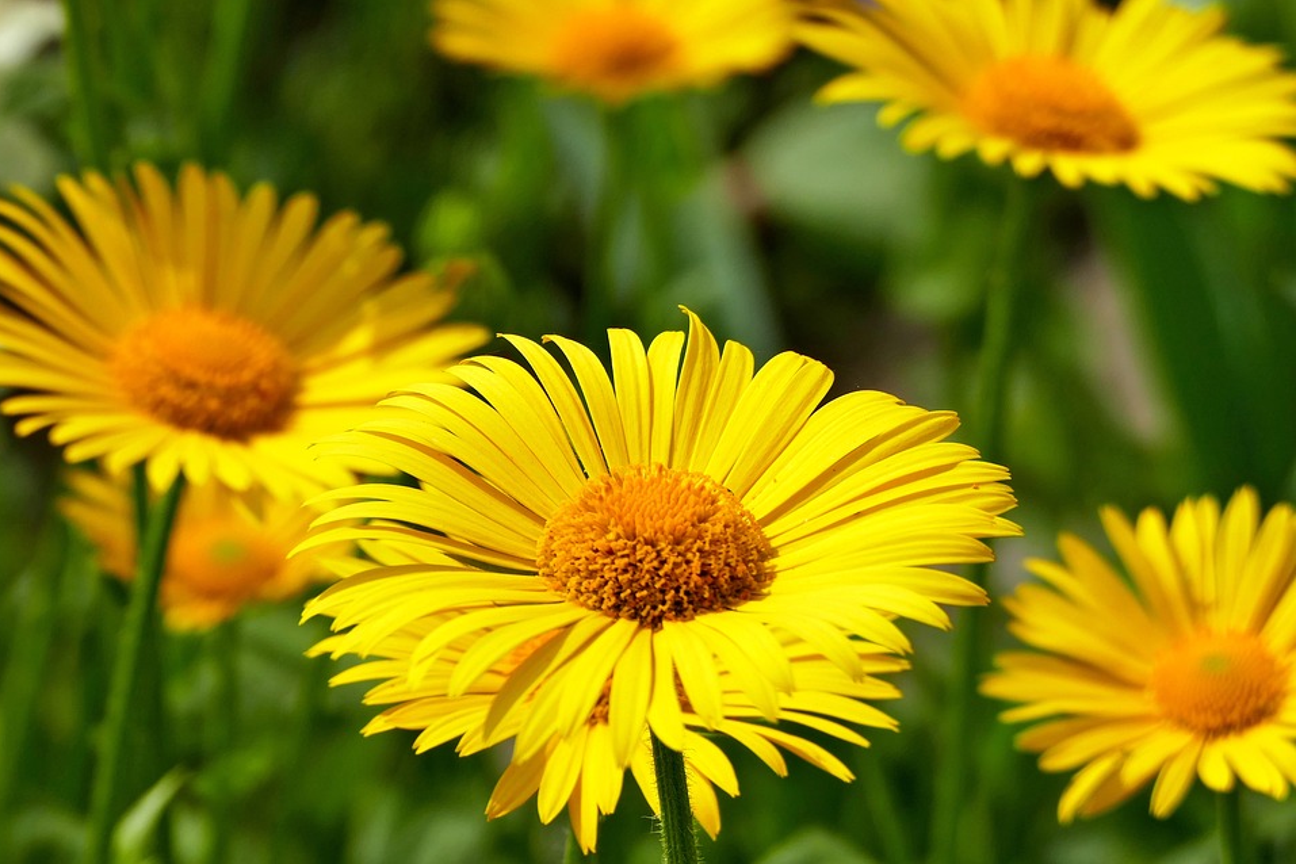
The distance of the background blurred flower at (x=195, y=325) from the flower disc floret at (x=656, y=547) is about 75 mm.
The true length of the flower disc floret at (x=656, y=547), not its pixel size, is 20 mm.
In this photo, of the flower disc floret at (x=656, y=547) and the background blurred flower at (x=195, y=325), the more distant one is the background blurred flower.
